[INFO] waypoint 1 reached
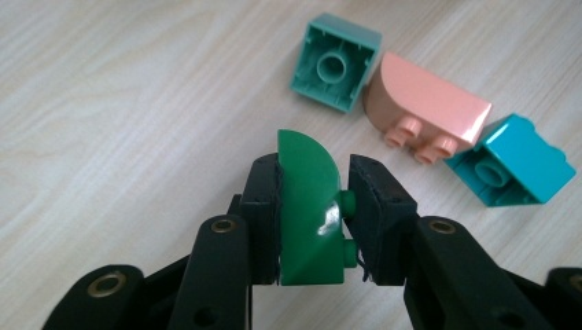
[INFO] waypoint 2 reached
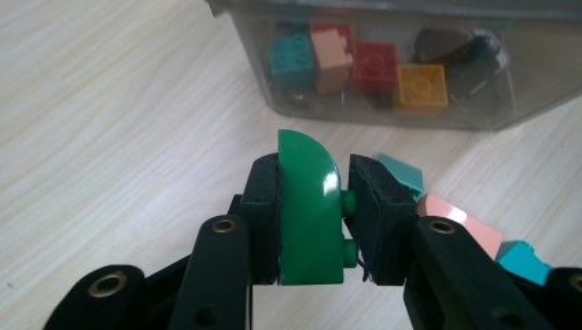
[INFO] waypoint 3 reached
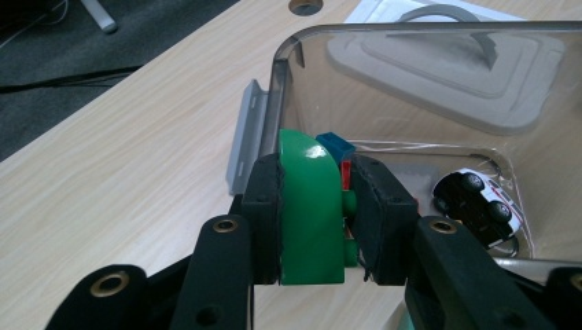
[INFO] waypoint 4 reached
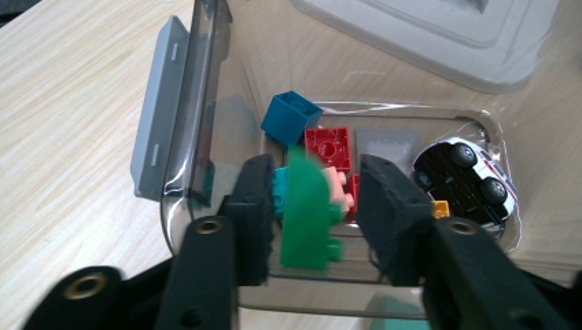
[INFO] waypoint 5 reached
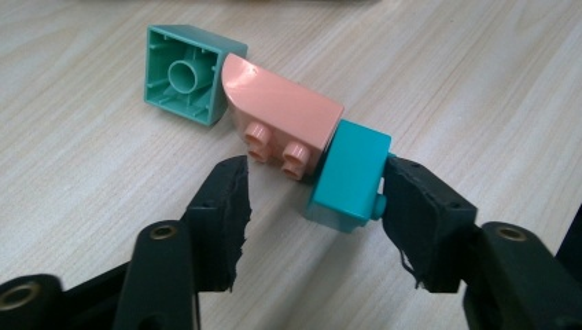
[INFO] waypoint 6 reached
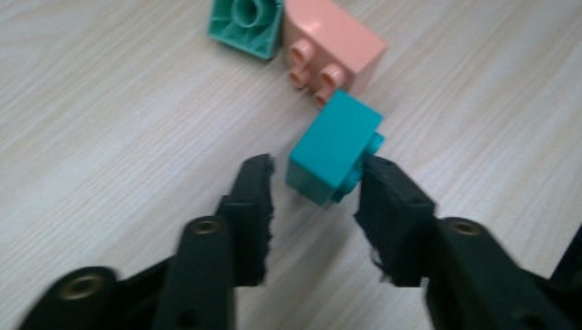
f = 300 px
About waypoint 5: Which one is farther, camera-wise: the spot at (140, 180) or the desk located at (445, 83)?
the desk located at (445, 83)

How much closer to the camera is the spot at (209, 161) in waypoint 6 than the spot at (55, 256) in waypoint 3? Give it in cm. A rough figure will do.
16 centimetres

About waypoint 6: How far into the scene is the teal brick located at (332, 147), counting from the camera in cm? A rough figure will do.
about 8 centimetres

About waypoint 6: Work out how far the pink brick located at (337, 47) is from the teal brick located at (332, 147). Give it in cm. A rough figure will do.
about 5 centimetres

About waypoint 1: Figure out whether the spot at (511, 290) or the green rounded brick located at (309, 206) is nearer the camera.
the spot at (511, 290)

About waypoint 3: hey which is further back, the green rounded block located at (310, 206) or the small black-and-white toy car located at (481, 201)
the small black-and-white toy car

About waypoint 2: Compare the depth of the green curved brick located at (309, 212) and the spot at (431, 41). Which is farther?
the spot at (431, 41)

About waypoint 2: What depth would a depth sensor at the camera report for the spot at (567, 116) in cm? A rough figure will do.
about 23 centimetres

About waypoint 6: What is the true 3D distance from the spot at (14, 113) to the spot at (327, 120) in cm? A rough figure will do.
about 14 centimetres

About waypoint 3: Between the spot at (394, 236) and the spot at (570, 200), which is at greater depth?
the spot at (570, 200)

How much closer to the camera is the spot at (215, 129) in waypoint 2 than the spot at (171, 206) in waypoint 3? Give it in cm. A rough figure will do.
7 centimetres

